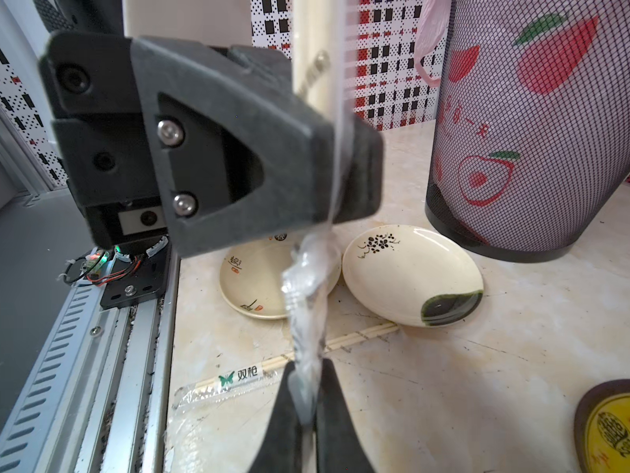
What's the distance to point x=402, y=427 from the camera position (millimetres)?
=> Estimated at 211 millimetres.
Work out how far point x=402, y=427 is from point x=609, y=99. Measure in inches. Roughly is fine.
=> ~12 inches
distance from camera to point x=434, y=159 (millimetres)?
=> Roughly 375 millimetres from the viewpoint.
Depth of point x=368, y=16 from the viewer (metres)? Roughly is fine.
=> Roughly 0.61 metres.
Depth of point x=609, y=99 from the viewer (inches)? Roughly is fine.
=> About 9 inches.
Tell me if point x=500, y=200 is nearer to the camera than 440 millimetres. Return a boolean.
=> True
